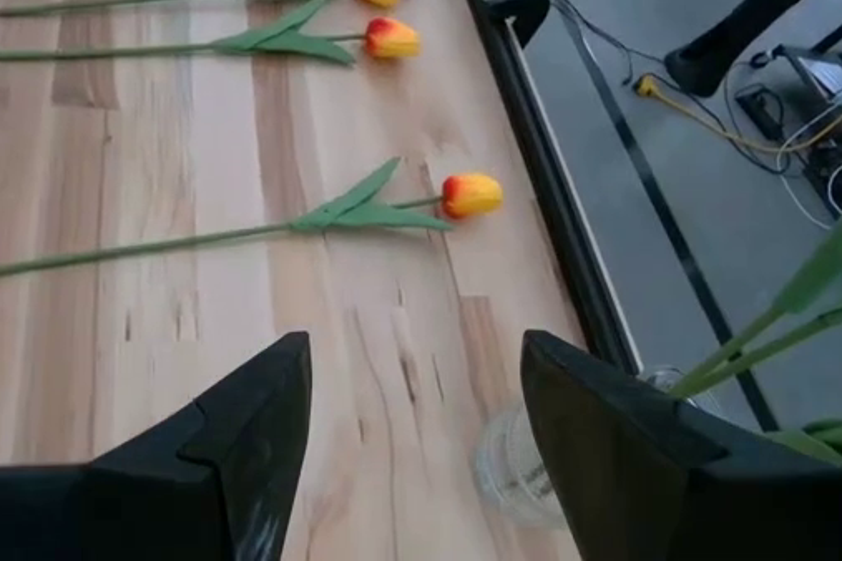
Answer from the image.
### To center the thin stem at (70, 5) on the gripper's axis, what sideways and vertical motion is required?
Aligning the claw with the thin stem at (70, 5) in gripper coordinates takes 225 mm to the left and 96 mm up.

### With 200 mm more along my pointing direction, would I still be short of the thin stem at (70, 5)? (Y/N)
Y

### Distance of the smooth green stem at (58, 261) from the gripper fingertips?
That's about 264 mm.

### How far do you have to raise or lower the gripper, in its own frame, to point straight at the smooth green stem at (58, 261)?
The TCP, moving up or down in the end effector's frame to center on the smooth green stem at (58, 261), needs to go 47 mm down.

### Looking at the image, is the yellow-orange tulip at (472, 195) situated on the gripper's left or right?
right

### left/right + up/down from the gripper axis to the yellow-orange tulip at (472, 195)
Go 64 mm to the right and 33 mm down.

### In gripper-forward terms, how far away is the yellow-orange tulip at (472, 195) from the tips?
About 284 mm.

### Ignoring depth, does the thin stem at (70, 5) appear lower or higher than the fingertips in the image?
In the image, the thin stem at (70, 5) appears higher than the fingertips.

